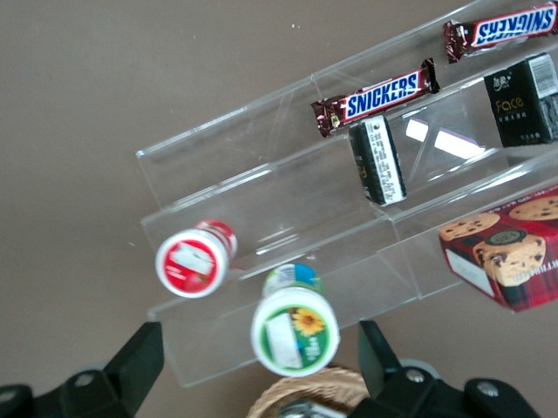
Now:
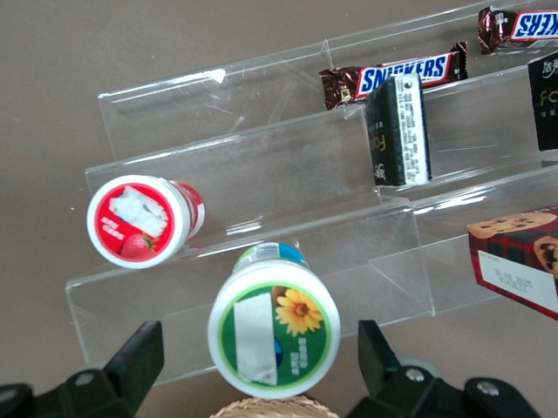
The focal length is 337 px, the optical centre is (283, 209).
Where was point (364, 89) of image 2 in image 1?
[349, 114]
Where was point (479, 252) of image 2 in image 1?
[447, 250]
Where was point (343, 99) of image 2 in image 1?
[334, 124]
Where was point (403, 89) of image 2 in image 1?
[373, 130]
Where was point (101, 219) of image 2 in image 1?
[166, 267]
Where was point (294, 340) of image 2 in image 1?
[306, 339]
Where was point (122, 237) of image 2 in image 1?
[184, 278]
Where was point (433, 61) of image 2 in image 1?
[406, 79]
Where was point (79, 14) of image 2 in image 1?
[109, 87]
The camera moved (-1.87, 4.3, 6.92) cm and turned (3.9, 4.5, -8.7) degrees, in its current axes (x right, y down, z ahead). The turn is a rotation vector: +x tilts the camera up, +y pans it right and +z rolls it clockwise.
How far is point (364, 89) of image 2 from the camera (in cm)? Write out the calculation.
Same point in image 1: (349, 114)
Lens distortion: small
With the camera's turn undone = (349, 114) rotated by (-3.9, -4.5, 8.7) degrees = (333, 148)
Parallax in y = 148 - 89 = 59 px
Pixels from centre = 148 - 209 = -61 px
Depth = (focal length * move down - pixels from centre * move ahead) / parallax = (337 * 4.3 - (-61) * 6.92) / 59 = (1449.1 - (-422.12)) / 59 = 1871.22 / 59 = 31.7 cm
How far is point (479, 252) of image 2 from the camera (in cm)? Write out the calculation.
Same point in image 1: (447, 250)
Lens distortion: small
With the camera's turn undone = (447, 250) rotated by (-3.9, -4.5, 8.7) degrees = (408, 294)
Parallax in x = 408 - 479 = -71 px
Pixels from centre = 408 - 283 = 125 px
Depth = (focal length * move right - pixels from centre * move ahead) / parallax = (337 * (-1.87) - 125 * 6.92) / (-71) = (-630.19 - 865) / (-71) = -1495.19 / (-71) = 21.1 cm
